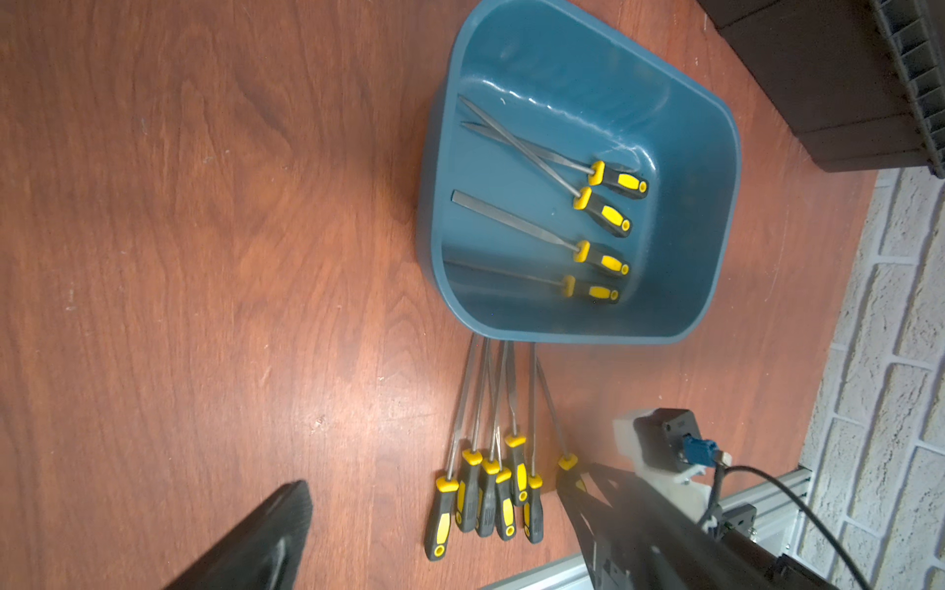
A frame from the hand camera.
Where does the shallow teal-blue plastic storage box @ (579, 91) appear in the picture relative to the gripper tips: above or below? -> above
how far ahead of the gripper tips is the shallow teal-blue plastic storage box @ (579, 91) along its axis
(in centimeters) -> 20.7 cm
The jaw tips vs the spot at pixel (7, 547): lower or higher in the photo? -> higher
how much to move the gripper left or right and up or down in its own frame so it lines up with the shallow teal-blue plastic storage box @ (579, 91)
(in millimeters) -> right 79 mm / up 106 mm
